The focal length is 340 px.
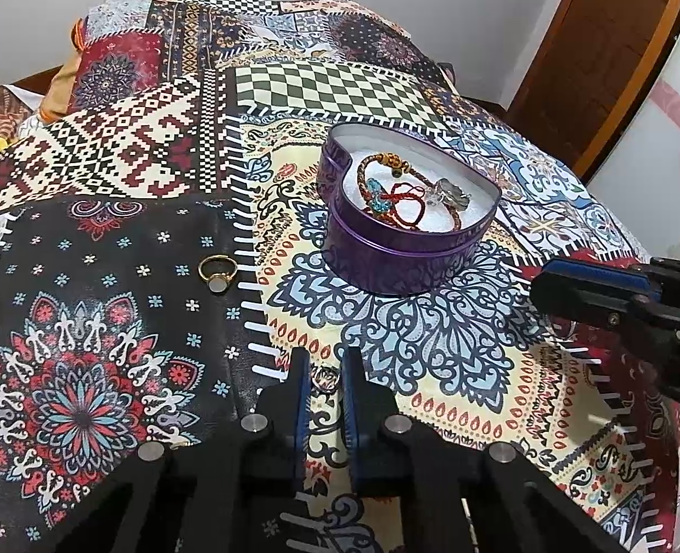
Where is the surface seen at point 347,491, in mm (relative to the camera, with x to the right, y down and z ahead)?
(3, 70, 94)

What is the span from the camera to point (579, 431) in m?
0.103

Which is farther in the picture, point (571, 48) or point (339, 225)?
point (571, 48)

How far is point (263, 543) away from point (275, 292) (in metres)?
0.099

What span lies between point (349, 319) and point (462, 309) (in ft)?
0.174

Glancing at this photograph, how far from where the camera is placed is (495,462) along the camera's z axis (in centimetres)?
6.3

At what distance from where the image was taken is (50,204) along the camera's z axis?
134 mm

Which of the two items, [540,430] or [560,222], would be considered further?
[560,222]

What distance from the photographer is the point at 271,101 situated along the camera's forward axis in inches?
9.32

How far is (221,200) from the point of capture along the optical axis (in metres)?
0.177

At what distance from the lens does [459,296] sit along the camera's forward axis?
0.497 ft

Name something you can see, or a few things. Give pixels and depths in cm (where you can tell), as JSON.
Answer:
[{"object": "small ring", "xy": [326, 376]}, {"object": "bed", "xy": [437, 348], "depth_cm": 13.2}]

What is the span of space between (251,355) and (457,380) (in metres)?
0.082

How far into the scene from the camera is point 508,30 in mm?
1408

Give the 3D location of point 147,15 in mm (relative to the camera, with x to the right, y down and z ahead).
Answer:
(-326, -450, 378)

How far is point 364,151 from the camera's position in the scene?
163 mm

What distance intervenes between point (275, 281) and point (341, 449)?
74mm

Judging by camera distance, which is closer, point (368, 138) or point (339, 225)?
point (339, 225)
